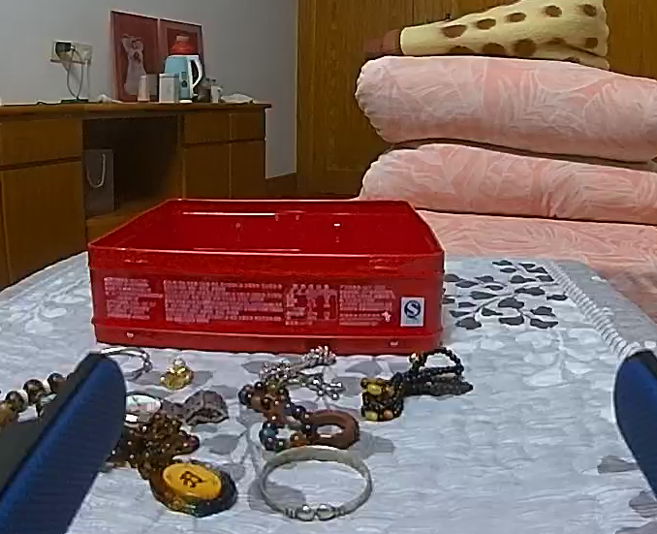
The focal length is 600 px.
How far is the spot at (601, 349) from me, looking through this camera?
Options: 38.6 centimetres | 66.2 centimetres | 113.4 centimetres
38.6 centimetres
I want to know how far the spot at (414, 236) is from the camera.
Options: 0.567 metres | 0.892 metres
0.567 metres
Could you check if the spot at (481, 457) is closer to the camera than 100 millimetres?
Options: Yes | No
No
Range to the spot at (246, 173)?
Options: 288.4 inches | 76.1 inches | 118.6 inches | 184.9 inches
118.6 inches
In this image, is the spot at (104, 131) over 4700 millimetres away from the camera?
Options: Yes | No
No
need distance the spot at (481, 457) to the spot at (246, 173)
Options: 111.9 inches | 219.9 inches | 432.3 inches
111.9 inches
